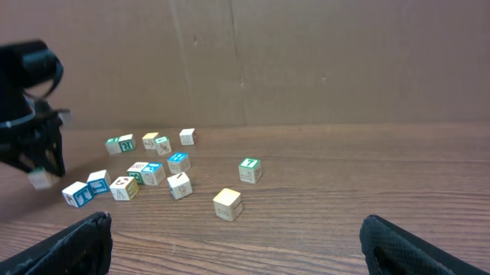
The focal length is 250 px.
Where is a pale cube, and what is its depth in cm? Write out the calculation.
Location: (228, 205)
Edge pixels: (217, 215), (239, 193)
Size in the image = sqrt((239 - 217)^2 + (215 - 193)^2) = 31 px
Physical size ≈ 4.6 cm
Distance from the camera = focal length * physical size / size in the image = 250 * 4.6 / 31 = 37.1 cm
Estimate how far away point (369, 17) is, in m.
0.486
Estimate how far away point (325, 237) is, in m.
0.307
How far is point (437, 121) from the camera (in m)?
0.537
